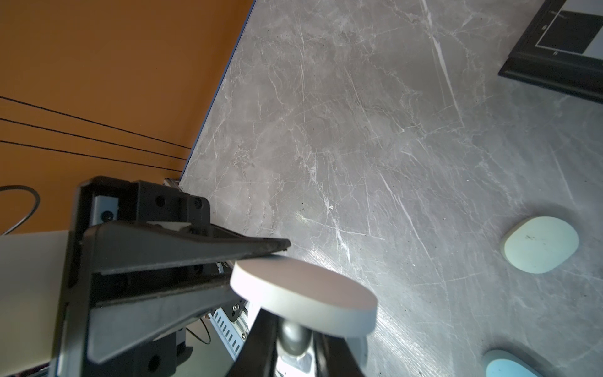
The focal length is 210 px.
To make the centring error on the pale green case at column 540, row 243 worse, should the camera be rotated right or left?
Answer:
left
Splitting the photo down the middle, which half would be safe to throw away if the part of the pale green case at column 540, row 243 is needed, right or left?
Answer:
left
